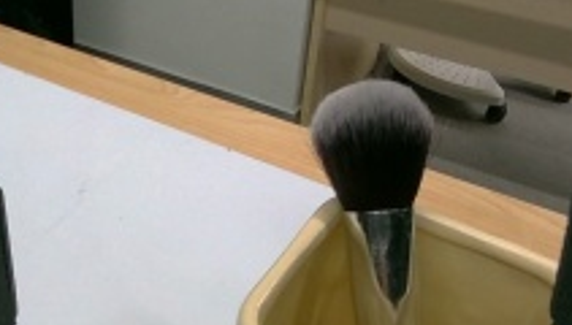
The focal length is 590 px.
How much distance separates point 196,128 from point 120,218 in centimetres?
14.8

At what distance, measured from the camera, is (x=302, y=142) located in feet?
1.525

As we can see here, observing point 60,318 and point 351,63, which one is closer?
point 60,318

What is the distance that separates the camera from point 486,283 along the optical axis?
0.610 ft

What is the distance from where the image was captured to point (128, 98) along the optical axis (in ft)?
1.642

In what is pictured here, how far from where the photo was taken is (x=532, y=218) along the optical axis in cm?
41.4

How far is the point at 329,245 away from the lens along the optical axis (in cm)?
18.8

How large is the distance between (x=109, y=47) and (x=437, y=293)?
1801 mm

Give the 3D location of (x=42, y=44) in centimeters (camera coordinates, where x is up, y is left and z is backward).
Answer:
(12.1, 24.9, -58.2)

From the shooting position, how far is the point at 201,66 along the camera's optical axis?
5.561 ft

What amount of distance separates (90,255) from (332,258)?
0.166 meters

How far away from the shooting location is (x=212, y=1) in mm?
1581

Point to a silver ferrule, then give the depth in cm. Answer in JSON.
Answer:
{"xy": [389, 293], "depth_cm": 17.6}

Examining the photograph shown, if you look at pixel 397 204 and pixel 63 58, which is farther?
pixel 63 58

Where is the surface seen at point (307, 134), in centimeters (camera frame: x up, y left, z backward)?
(2.3, -1.6, -47.8)

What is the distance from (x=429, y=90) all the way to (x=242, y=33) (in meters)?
0.703

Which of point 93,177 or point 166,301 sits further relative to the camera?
point 93,177

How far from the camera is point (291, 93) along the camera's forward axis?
1594mm
